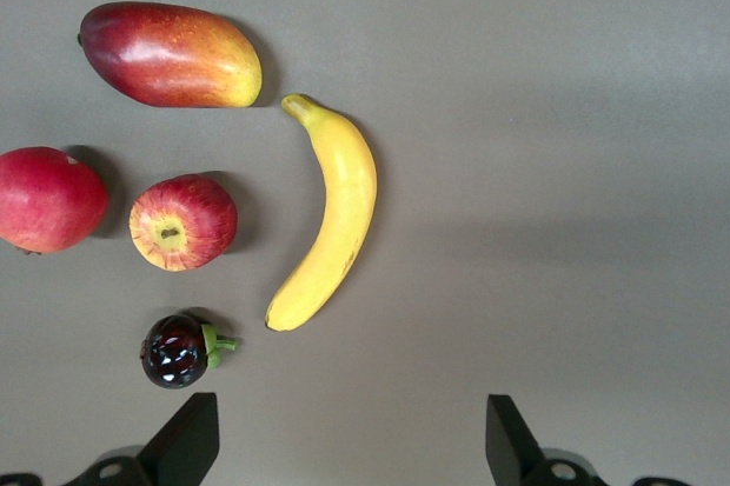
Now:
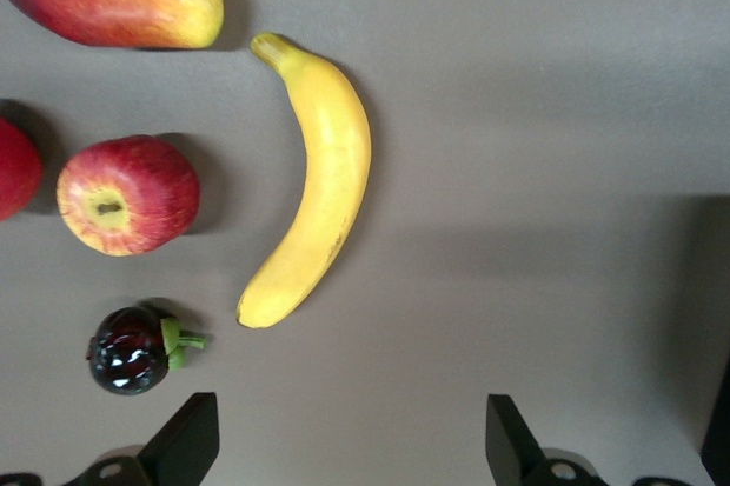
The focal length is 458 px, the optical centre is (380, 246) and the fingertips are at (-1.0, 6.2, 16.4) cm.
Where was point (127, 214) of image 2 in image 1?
[184, 238]
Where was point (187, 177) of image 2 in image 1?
[230, 207]
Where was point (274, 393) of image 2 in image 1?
[294, 388]
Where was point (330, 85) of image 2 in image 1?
[345, 135]
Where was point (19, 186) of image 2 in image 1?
[92, 216]
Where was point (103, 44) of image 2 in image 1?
[168, 106]
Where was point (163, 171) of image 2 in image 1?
[212, 203]
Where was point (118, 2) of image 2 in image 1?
[185, 78]
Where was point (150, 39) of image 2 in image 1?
[205, 102]
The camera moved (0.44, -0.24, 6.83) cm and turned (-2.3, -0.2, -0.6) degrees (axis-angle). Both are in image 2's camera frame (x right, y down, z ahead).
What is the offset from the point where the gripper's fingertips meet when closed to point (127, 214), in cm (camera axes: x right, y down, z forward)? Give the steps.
Same point in image 1: (184, 238)
Lens distortion: small
Without the rotation = (184, 238) rotated by (2.3, 0.2, 0.6) degrees = (186, 218)
Shift in x = 186 - 127 = 59 px
Pixels from centre = 186 - 380 = -194 px
Depth = (focal length * move right - pixels from centre * move ahead) / shift = (458 * 0.44 - (-194) * 6.83) / 59 = (201.52 - (-1325.02)) / 59 = 1526.54 / 59 = 25.9 cm
Right of the camera: about -14.5 cm
Down from the camera: about -1.8 cm
From the fingertips = (right, down, depth) - fingertips = (-14.5, -1.8, 25.9) - (-1.0, 6.2, 16.4) = (-13.5, -8.0, 9.5) cm
If I closed now, would that point be between the fingertips? no
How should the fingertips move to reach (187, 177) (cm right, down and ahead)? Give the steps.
Same point in image 1: (230, 207)
Lens distortion: small
Without the rotation = (230, 207) rotated by (2.3, 0.2, 0.6) degrees = (232, 187)
Shift in x = 232 - 187 = 45 px
Pixels from centre = 232 - 380 = -148 px
Depth = (focal length * move right - pixels from centre * move ahead) / shift = (458 * 0.44 - (-148) * 6.83) / 45 = (201.52 - (-1010.84)) / 45 = 1212.36 / 45 = 26.9 cm
Right of the camera = (x - centre x) * depth / focal length = (187 - 380) * 26.9 / 458 = -11.3 cm
Down from the camera = (y - centre y) * depth / focal length = (177 - 246) * 26.9 / 458 = -4.1 cm
From the fingertips = (right, down, depth) - fingertips = (-11.3, -4.1, 26.9) - (-1.0, 6.2, 16.4) = (-10.3, -10.3, 10.5) cm
If I closed now, would that point be between the fingertips? no
